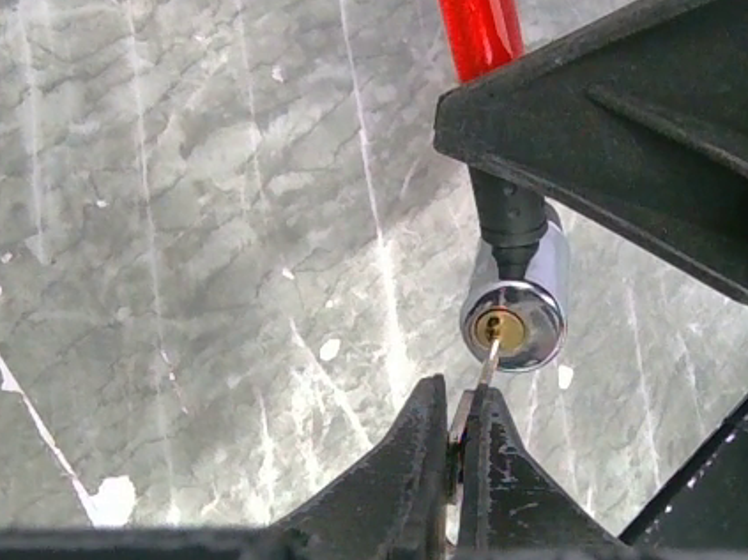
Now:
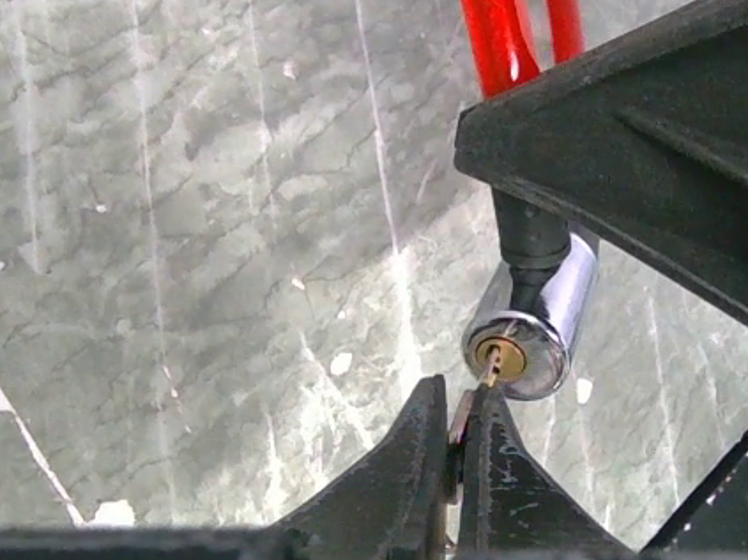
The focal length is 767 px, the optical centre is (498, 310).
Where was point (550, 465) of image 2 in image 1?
[536, 450]
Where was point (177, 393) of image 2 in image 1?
[174, 376]
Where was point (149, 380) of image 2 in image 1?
[148, 364]
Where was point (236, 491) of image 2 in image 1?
[231, 469]
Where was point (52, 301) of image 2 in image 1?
[56, 289]
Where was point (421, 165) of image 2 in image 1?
[405, 162]
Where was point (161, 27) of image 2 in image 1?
[156, 34]
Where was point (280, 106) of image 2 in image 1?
[269, 107]
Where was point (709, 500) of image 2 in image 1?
[690, 484]
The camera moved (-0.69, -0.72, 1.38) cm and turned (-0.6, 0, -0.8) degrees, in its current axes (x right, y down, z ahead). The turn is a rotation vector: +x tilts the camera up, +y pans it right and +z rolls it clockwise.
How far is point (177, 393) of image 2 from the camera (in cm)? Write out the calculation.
In image 1: (174, 376)
Lens distortion: small
Without the rotation = (174, 376) rotated by (0.6, 0, 0.8) degrees = (173, 363)
Disparity in y = 363 - 393 = -30 px
Pixels from centre = 363 - 310 = 53 px
Depth = (focal length · move down - pixels from centre · move ahead) / disparity = (767 · (-0.72) - 53 · 1.38) / (-30) = (-552.24 - 73.14) / (-30) = -625.38 / (-30) = 20.8 cm
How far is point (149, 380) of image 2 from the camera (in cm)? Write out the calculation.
In image 1: (148, 364)
Lens distortion: small
Without the rotation = (148, 364) rotated by (0.6, 0, 0.8) degrees = (148, 351)
Disparity in y = 351 - 380 = -29 px
Pixels from centre = 351 - 310 = 41 px
Depth = (focal length · move down - pixels from centre · move ahead) / disparity = (767 · (-0.72) - 41 · 1.38) / (-29) = (-552.24 - 56.58) / (-29) = -608.82 / (-29) = 21.0 cm
